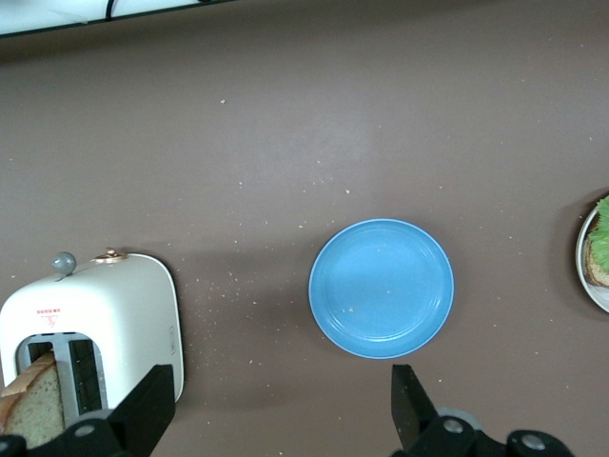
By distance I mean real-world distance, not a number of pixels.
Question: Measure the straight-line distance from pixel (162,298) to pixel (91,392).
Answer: ~12.7 centimeters

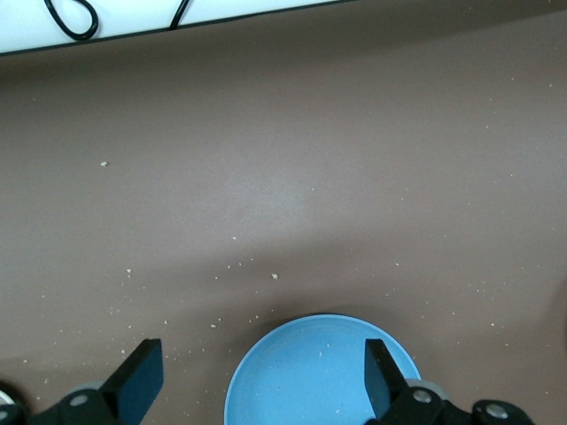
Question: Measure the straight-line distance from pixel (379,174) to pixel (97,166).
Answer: ~29.4 centimeters

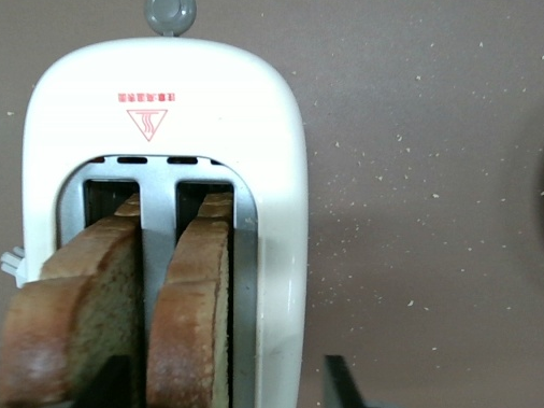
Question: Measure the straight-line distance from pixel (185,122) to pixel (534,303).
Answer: ~32.6 centimeters

